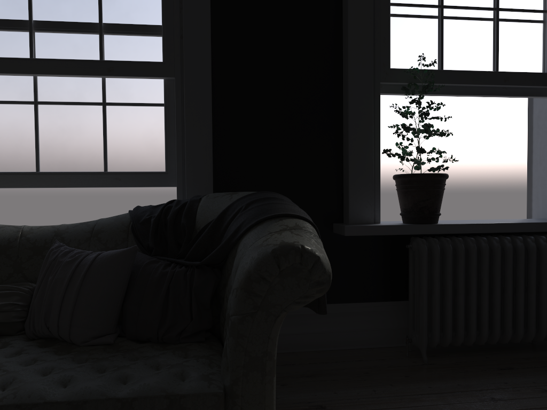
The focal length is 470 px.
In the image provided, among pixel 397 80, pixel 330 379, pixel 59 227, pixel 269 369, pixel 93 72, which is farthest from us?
pixel 397 80

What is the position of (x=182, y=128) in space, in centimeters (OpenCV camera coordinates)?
(-61, -57, 316)

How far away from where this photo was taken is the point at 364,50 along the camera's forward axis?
10.7 ft

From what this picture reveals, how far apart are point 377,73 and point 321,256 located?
6.70 feet

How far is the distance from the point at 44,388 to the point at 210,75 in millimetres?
2148

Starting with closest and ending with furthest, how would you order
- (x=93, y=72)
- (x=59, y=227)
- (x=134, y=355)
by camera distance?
1. (x=134, y=355)
2. (x=59, y=227)
3. (x=93, y=72)

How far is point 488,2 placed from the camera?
11.2 ft

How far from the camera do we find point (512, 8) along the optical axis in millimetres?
3451

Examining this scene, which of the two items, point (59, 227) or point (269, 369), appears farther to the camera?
point (59, 227)

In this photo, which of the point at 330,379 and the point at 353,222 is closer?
the point at 330,379

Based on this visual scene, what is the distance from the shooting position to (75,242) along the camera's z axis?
2553mm

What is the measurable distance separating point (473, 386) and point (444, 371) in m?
0.26

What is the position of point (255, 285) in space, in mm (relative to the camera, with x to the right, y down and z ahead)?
(-65, 250, 1668)

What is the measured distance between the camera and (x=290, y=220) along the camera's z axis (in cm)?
198

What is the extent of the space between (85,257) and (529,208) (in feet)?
11.4

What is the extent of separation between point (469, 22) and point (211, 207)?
240 cm

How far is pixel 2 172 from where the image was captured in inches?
120

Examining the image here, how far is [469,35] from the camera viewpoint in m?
3.42

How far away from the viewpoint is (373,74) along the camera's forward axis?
327 cm

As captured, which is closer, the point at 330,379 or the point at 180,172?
the point at 330,379

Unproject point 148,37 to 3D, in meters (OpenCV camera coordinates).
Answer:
(-0.82, -1.17, 3.11)

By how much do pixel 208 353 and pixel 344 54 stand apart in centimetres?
229

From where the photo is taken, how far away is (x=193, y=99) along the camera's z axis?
311 cm
